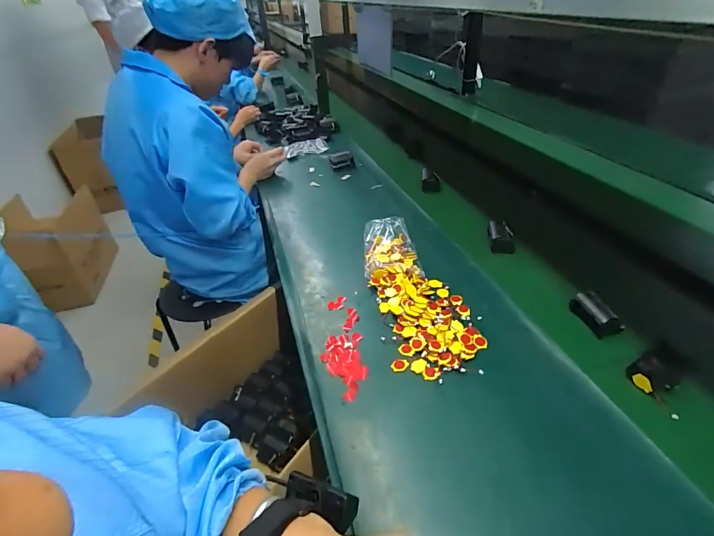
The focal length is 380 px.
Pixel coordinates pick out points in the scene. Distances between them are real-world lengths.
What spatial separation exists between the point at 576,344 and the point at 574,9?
439mm

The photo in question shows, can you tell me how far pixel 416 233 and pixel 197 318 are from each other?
0.70 meters

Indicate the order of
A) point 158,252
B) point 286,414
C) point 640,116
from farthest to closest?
point 640,116, point 158,252, point 286,414

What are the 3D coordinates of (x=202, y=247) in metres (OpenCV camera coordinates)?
(-0.419, -0.055, 1.023)

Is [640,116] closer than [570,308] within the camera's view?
No

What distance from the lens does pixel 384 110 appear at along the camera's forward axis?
69.26 inches

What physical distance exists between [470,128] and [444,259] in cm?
94.3

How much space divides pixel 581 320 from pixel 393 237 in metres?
0.38

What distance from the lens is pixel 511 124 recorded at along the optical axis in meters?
1.42

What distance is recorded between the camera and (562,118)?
156.6 centimetres

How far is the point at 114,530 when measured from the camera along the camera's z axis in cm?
23.3

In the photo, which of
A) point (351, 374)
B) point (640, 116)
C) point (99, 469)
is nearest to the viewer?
point (99, 469)

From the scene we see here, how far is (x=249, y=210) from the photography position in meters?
0.99

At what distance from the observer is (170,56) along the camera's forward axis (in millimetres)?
901

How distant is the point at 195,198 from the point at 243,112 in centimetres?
89.4

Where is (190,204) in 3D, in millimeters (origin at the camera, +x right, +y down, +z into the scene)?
(-384, -146, 870)

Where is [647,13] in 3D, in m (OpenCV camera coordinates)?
(0.262, -0.230, 0.329)

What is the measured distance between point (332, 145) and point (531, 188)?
26.73 inches

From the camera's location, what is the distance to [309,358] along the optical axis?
0.57 meters

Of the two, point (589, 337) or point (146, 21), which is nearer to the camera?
point (589, 337)

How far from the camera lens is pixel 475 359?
542 millimetres

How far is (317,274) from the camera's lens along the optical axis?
2.454 feet
